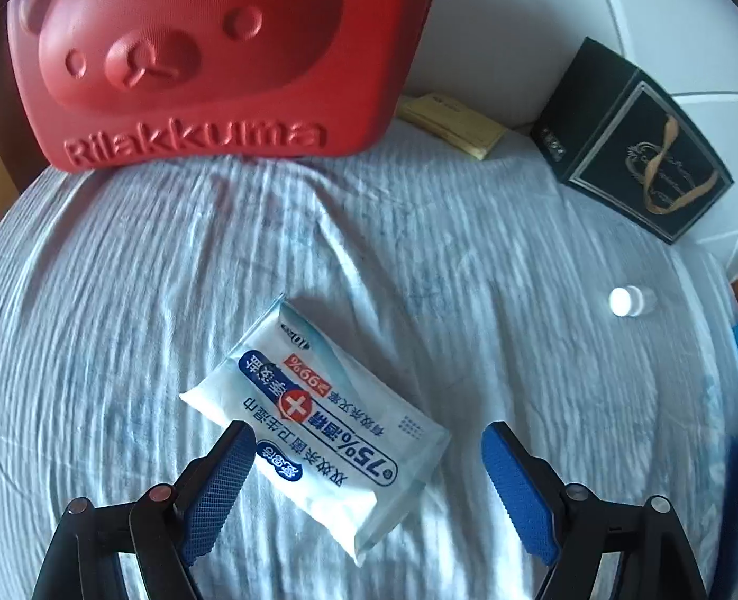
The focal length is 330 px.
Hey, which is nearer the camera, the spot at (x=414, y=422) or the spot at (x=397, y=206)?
spot at (x=414, y=422)

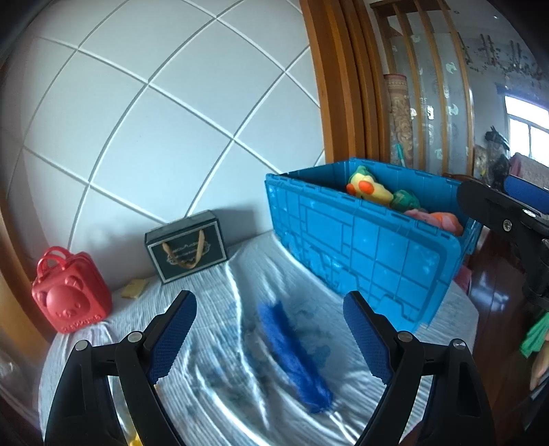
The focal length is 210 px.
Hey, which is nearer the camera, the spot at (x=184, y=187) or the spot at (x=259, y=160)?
spot at (x=184, y=187)

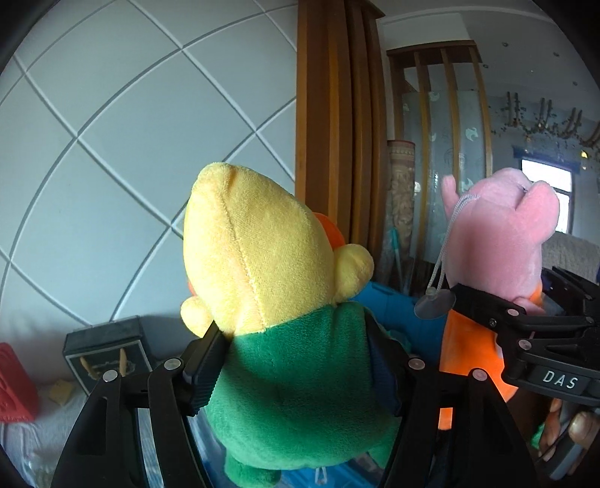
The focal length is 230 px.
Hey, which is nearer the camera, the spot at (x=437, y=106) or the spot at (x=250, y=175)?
spot at (x=250, y=175)

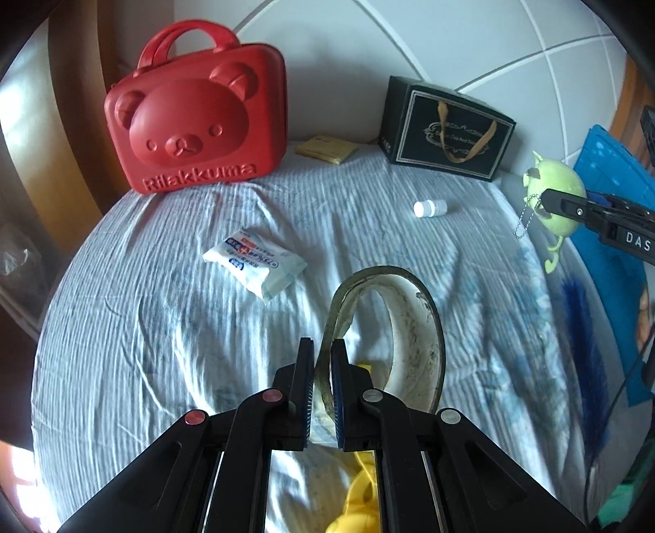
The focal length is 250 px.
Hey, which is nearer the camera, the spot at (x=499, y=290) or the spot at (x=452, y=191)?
spot at (x=499, y=290)

